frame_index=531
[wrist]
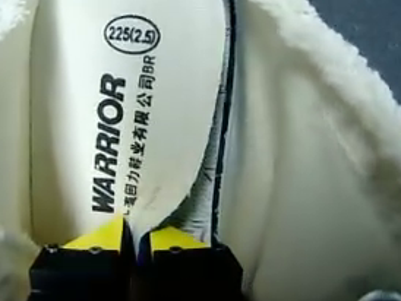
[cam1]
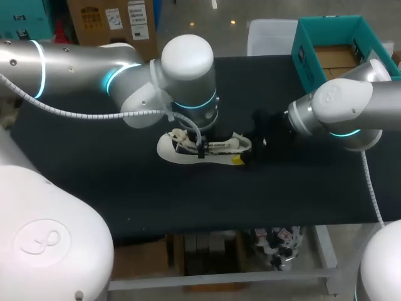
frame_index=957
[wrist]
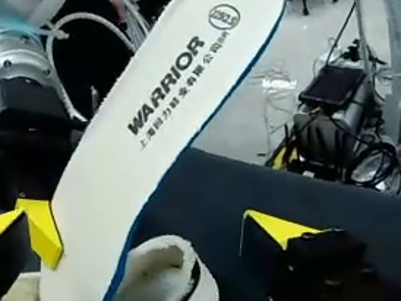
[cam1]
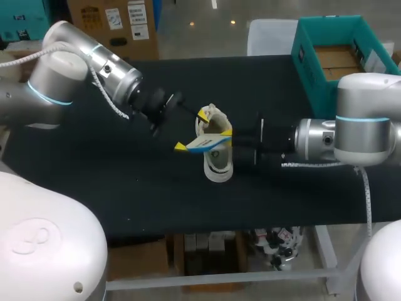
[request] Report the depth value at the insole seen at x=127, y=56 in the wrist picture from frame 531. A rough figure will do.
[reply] 8 cm
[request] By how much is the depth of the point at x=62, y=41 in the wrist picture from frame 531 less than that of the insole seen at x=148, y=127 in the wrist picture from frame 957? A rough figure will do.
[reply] 5 cm
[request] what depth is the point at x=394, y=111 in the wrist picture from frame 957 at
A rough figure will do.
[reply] 96 cm
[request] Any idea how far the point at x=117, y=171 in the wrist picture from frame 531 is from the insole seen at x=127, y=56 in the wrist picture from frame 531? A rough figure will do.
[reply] 3 cm
